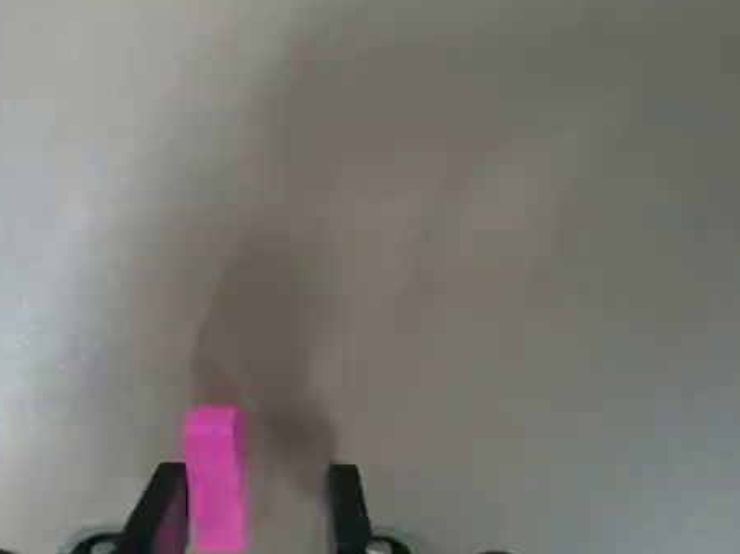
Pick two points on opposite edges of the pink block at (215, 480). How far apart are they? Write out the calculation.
Real size ≈ 1.3 cm
Endpoints: (190, 482), (245, 479)
Size in the image = √((245 - 190)² + (482 - 479)²) = 55 px
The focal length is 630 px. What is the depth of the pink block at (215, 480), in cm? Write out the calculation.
Depth = focal length × real size / size in the image = 630 × 1.3 / 55 = 14.9 cm
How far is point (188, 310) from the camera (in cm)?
15.8
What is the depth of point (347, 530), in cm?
11.6
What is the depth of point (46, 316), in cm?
16.1
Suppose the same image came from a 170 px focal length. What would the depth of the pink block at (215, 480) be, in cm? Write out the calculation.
Depth = focal length × real size / size in the image = 170 × 1.3 / 55 = 4.0 cm
